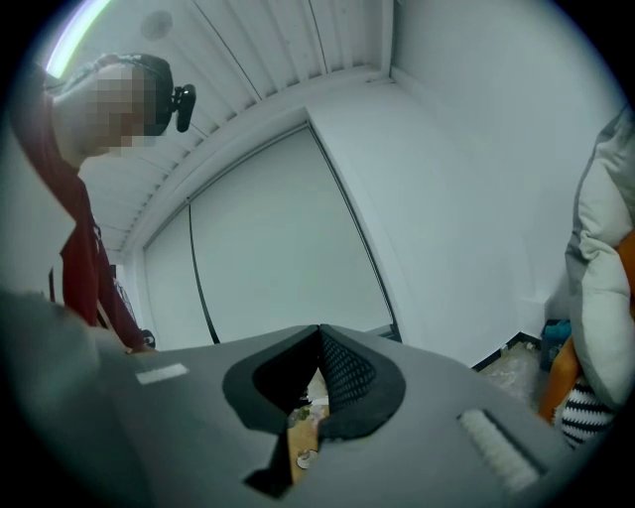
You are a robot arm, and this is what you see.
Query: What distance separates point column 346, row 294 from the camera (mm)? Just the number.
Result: 1033
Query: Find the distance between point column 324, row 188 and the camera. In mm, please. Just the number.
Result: 1155
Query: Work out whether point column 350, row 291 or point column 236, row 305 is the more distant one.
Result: point column 236, row 305
